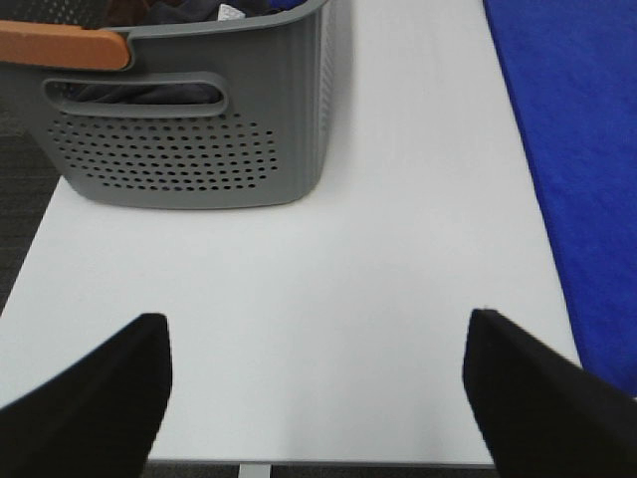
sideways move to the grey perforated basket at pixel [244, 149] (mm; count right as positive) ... -50
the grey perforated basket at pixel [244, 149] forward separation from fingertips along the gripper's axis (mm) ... 260
